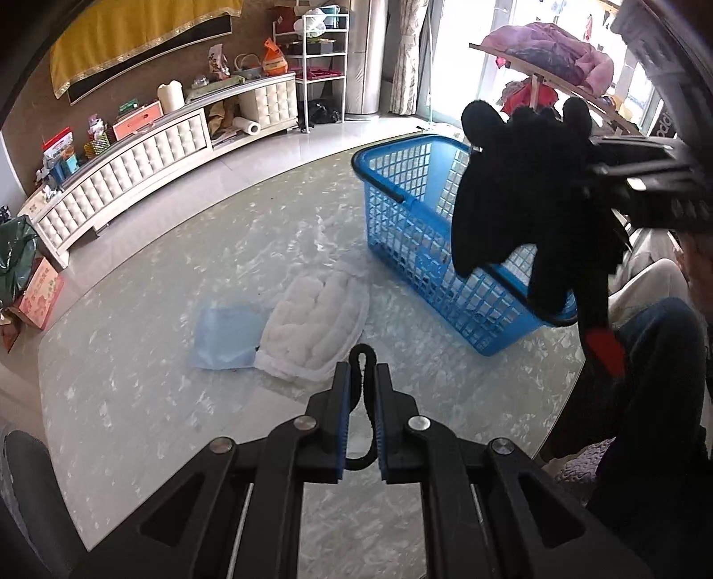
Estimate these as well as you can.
<question>Given pixel (223, 435) and the pale blue cloth at (227, 339), return the one closer to the camera. Use a full sentence.</question>
<answer>From the camera's viewpoint, the closer of pixel (223, 435) and the pale blue cloth at (227, 339) is pixel (223, 435).</answer>
<question>Estimate how far from the lens the white quilted cloth at (317, 324) is. Use a full sentence.</question>
<answer>The white quilted cloth at (317, 324) appears at a camera distance of 10.3 inches.</answer>
<question>The pale blue cloth at (227, 339) is how far from the basket at (401, 222)? Reply in plain English.</question>
<answer>Straight-line distance, the basket at (401, 222) to the pale blue cloth at (227, 339): 8.8 inches.</answer>
